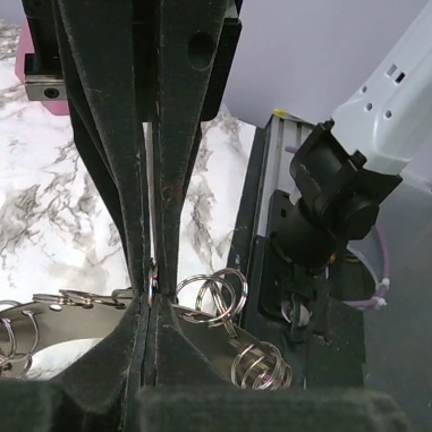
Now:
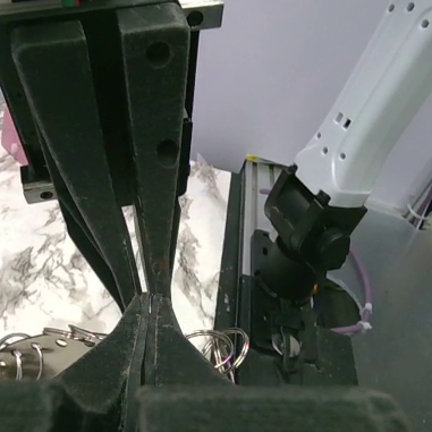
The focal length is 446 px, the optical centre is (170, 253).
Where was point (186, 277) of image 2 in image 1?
[198, 232]
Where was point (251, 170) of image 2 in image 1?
[277, 126]
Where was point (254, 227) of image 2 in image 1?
[274, 187]
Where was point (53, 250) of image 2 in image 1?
[61, 190]
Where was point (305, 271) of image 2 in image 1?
[324, 238]
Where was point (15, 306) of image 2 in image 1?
[15, 245]
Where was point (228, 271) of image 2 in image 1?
[242, 230]
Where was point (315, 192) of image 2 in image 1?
[351, 152]
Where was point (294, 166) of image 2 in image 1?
[330, 121]
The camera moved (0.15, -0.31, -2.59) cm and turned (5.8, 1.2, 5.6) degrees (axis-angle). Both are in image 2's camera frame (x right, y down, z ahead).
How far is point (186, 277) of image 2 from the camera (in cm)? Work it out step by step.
Match in image 1: (198, 232)
Lens distortion: small
Corrected for the turn = (198, 232) rotated by (-5.8, -1.2, -5.6) degrees = (189, 275)
Shift in x = 189 - 186 = 3 px, too small to triangulate
Depth by eye: about 50.0 cm
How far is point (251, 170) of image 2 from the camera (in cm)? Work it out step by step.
Match in image 1: (277, 126)
Lens distortion: small
Corrected for the turn = (277, 126) rotated by (-5.8, -1.2, -5.6) degrees = (254, 165)
Shift in y = 165 - 170 = -5 px, too small to triangulate
Depth by eye: about 72.3 cm
